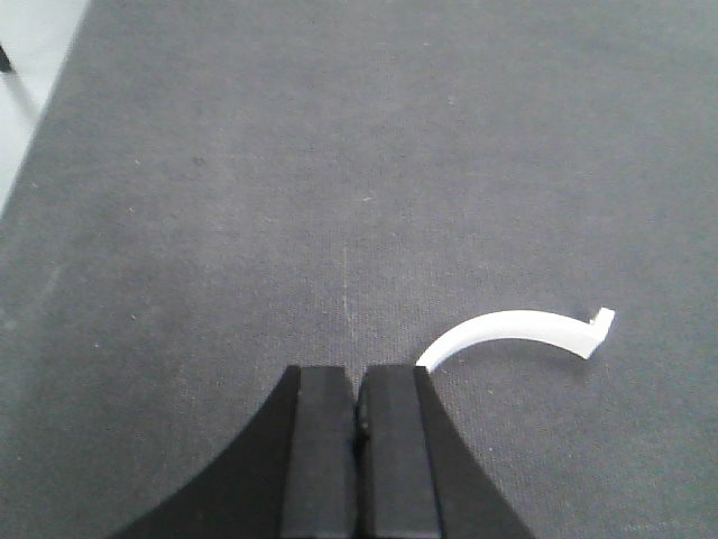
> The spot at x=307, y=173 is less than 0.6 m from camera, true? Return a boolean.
true
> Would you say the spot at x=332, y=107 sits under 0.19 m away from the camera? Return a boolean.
false
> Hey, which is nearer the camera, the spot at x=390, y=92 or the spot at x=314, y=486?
spot at x=314, y=486
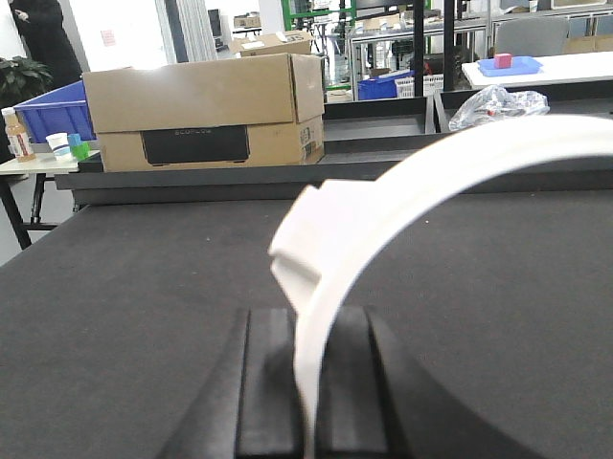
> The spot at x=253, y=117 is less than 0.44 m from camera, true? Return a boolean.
false
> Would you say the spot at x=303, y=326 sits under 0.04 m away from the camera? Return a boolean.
false
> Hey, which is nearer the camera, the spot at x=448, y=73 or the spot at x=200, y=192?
spot at x=200, y=192
